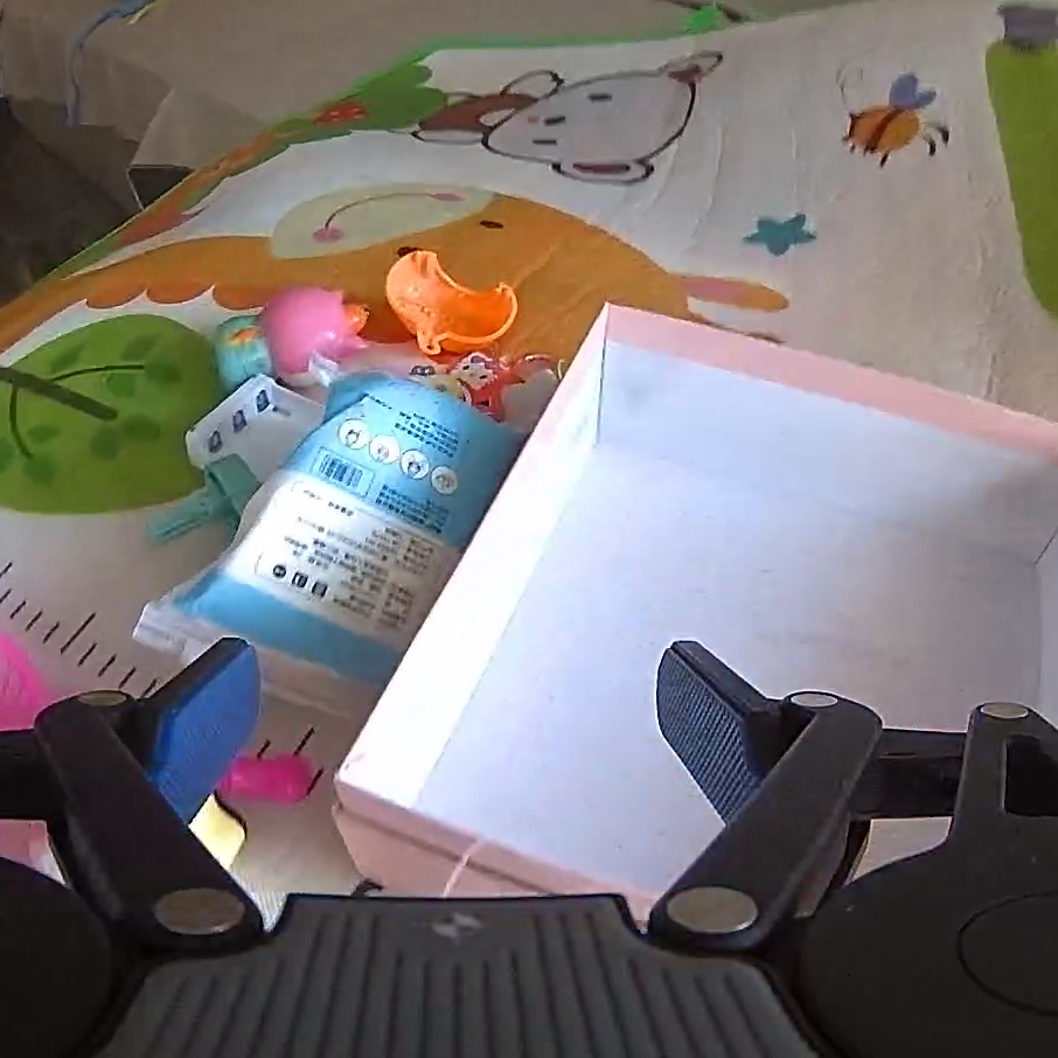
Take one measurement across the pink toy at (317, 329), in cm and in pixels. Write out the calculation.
Actual span ≈ 4.8 cm
Opposite edges: (267, 348), (367, 311)
Span in the image = √((367 - 267)² + (348 - 311)²) = 107 px
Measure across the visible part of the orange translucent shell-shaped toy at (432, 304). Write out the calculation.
Actual span ≈ 5.8 cm
Opposite edges: (386, 284), (502, 334)
Span in the image = √((502 - 386)² + (334 - 284)²) = 126 px
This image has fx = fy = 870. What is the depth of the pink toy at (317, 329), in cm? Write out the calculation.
Depth = focal length × actual span / span in the image = 870 × 4.8 / 107 = 39.0 cm
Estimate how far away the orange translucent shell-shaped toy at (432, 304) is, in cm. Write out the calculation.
Depth = focal length × actual span / span in the image = 870 × 5.8 / 126 = 40.0 cm
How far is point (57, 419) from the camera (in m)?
0.381
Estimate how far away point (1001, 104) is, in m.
0.405
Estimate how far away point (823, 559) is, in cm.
30.1
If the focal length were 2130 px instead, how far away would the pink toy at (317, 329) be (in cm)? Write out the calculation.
Depth = focal length × actual span / span in the image = 2130 × 4.8 / 107 = 95.6 cm
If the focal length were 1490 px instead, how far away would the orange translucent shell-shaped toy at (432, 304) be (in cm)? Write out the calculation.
Depth = focal length × actual span / span in the image = 1490 × 5.8 / 126 = 68.6 cm
